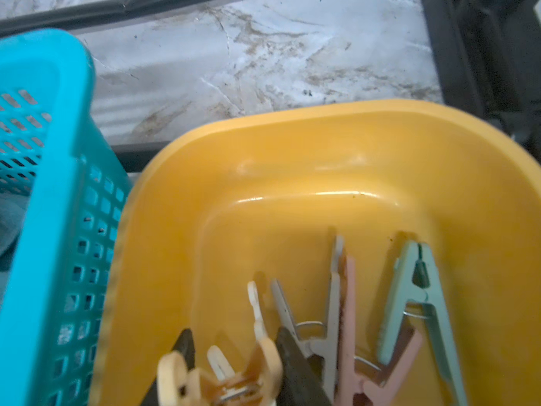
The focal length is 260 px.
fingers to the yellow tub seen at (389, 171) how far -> Approx. 11.0 centimetres.
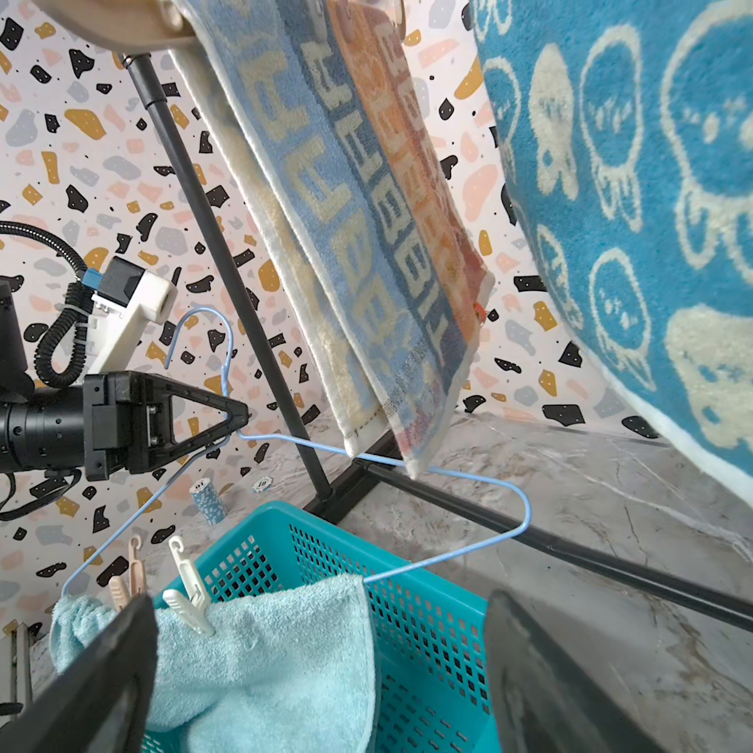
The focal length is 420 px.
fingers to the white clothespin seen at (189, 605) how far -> Approx. 27.1 centimetres.
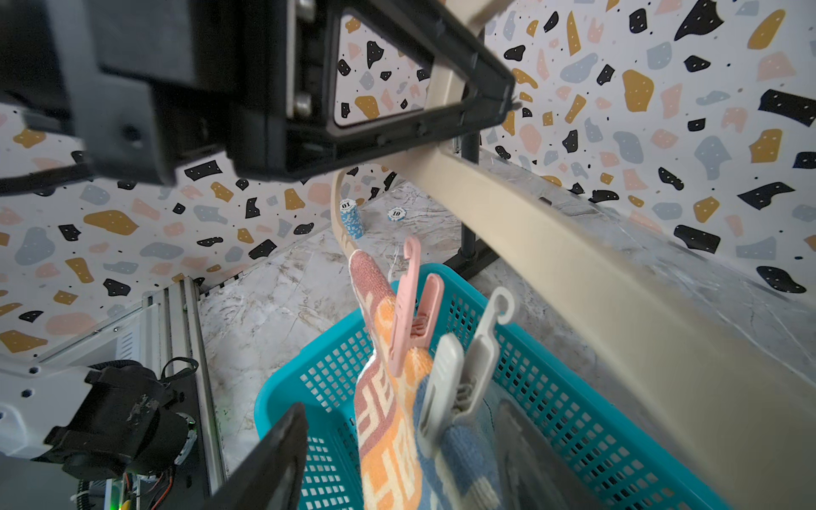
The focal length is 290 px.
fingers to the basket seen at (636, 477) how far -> Approx. 27.1 centimetres.
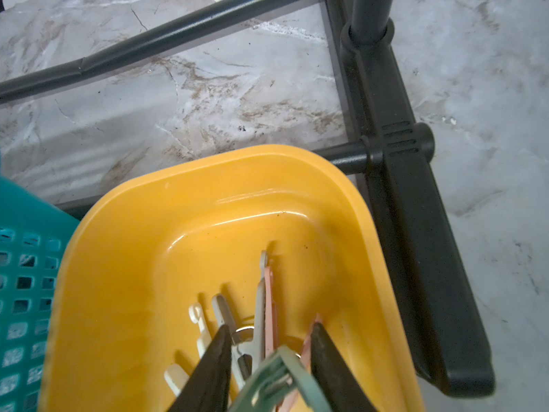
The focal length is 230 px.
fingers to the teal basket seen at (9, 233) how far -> Approx. 13.9 centimetres.
